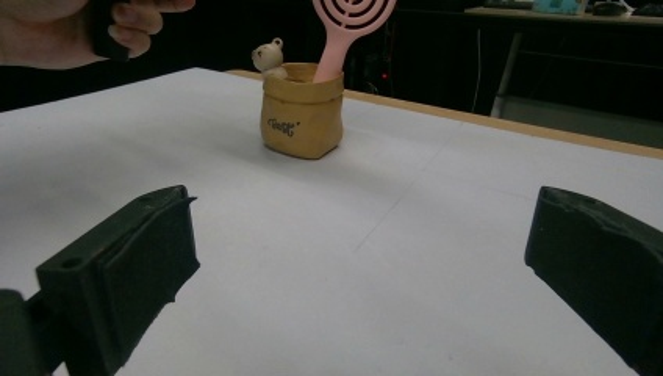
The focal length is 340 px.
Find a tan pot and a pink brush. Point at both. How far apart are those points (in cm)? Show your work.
Tan pot: at (301, 116), depth ≈ 31.3 cm
Pink brush: at (365, 18), depth ≈ 28.7 cm
Difference across the image ≈ 9.7 cm
Depth difference = 31.3 − 28.7 = 2.6 cm
Total distance = √(difference across the image² + depth difference²) = √(9.7² + 2.6²) = 10.0 cm
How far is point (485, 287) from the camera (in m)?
0.200
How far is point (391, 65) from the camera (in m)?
1.911
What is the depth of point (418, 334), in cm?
17.4
